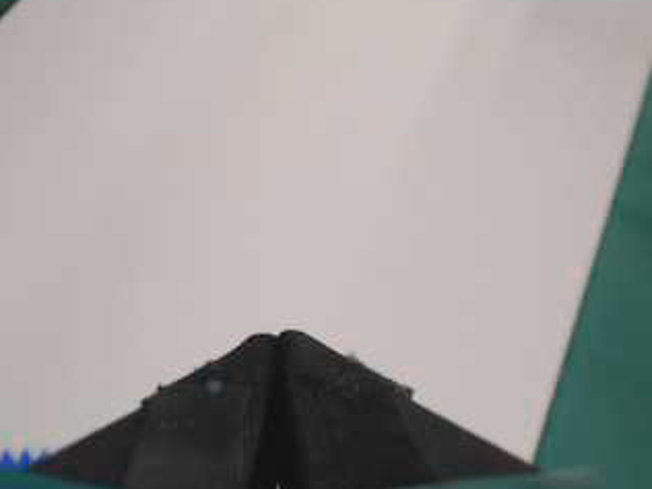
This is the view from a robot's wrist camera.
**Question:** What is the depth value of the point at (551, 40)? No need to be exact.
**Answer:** Approximately 54 cm

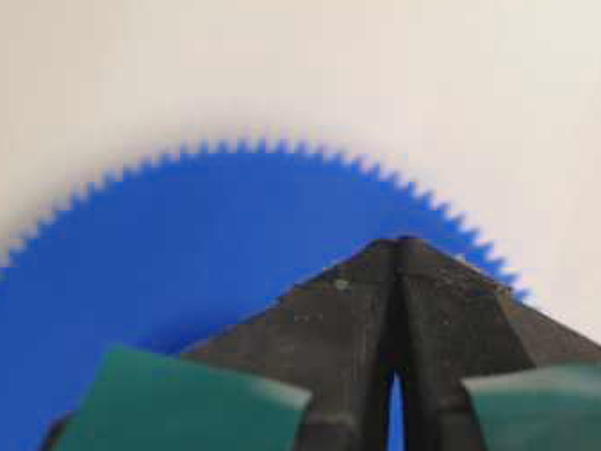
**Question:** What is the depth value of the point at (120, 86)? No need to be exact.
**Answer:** Approximately 29 cm

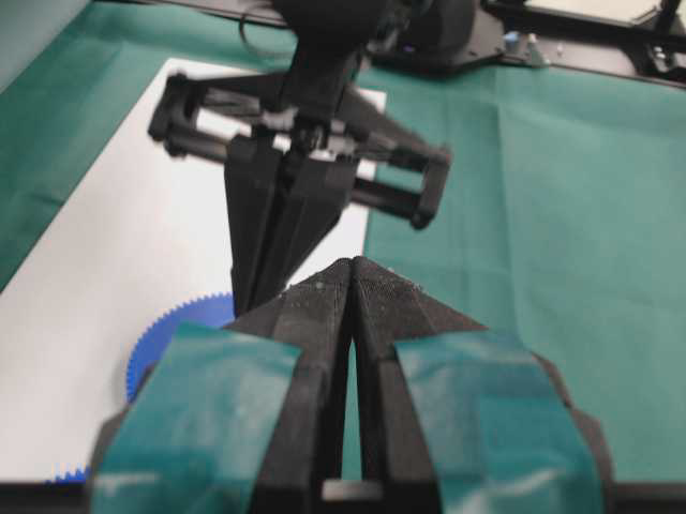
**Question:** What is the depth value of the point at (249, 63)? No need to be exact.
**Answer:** Approximately 71 cm

